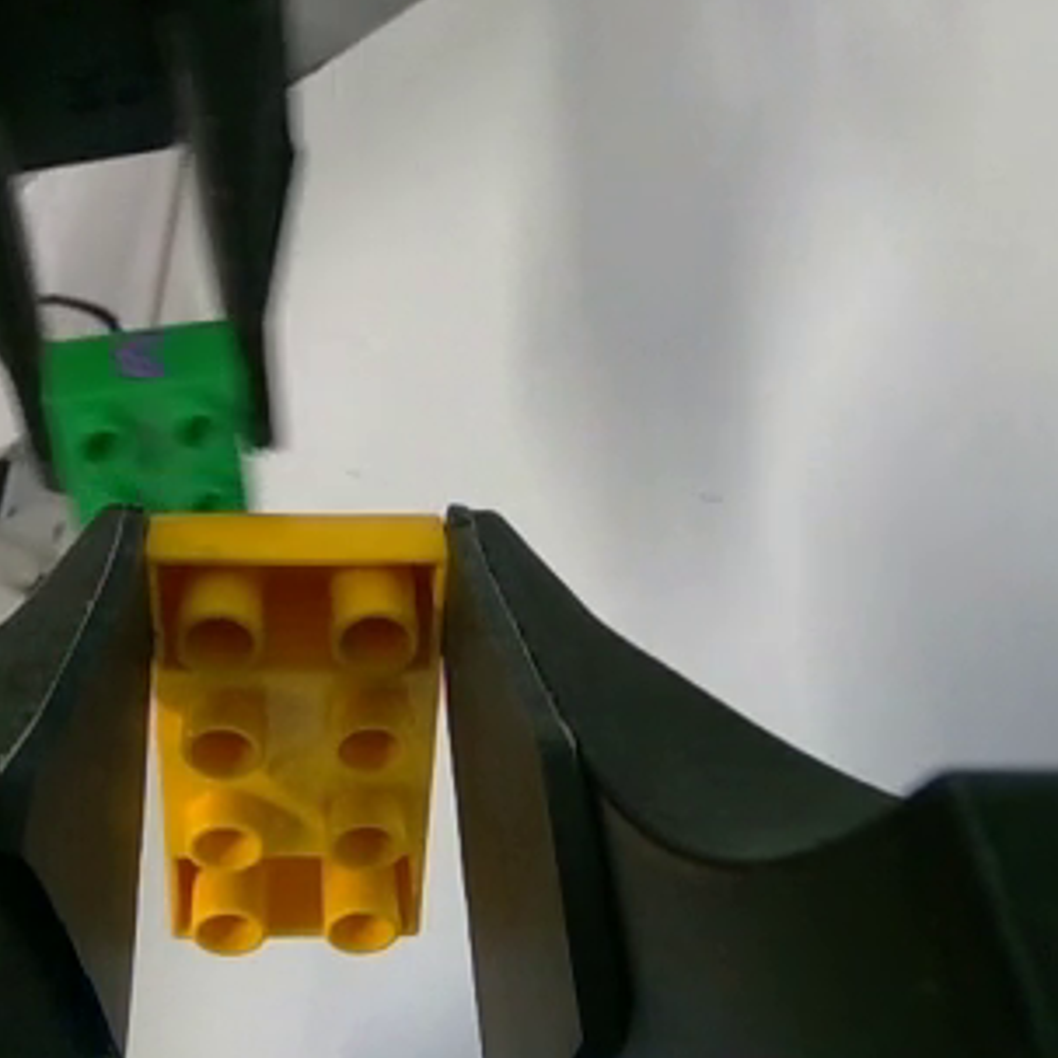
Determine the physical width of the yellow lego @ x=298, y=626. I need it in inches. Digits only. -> 0.7
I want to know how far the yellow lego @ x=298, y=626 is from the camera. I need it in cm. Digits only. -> 14.2
